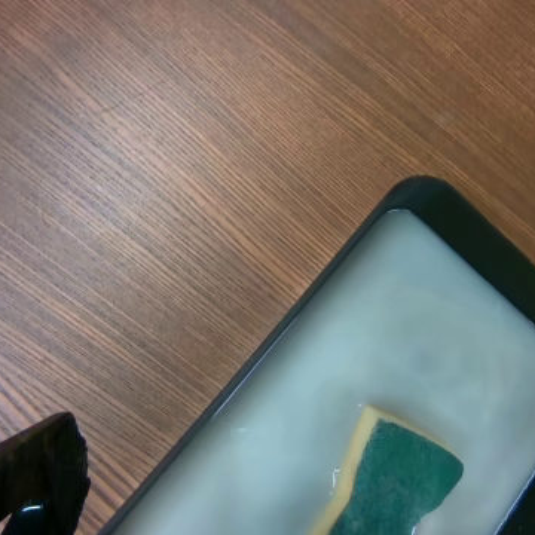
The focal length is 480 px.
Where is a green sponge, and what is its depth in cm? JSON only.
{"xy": [400, 473], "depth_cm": 24.0}
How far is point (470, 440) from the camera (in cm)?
28.1
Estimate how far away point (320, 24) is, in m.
0.301
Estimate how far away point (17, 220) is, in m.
0.250
